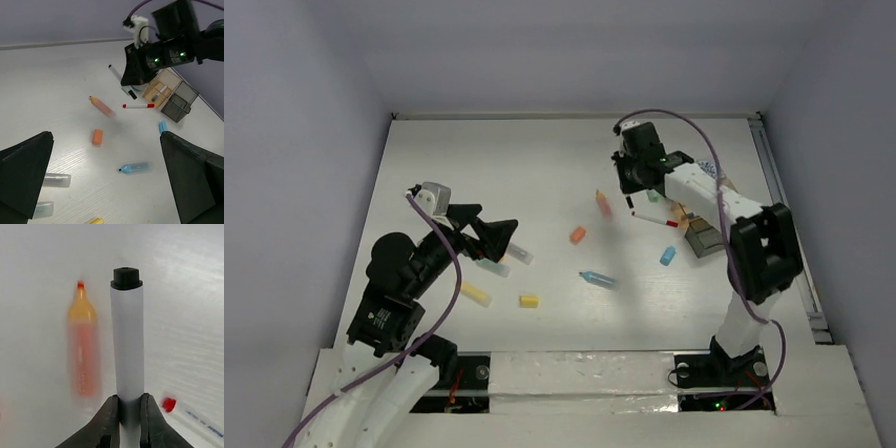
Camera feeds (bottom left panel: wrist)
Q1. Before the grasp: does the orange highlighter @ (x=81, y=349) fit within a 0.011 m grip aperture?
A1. Nope

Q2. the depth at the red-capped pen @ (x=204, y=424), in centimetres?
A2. 24.8 cm or so.

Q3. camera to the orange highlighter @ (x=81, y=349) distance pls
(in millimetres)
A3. About 224 mm from the camera.

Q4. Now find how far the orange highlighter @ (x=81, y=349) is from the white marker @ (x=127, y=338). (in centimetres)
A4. That's roughly 10.4 cm.

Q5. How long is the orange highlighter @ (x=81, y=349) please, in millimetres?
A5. Probably 86 mm.

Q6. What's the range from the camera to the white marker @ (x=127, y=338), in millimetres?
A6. The white marker @ (x=127, y=338) sits about 127 mm away.

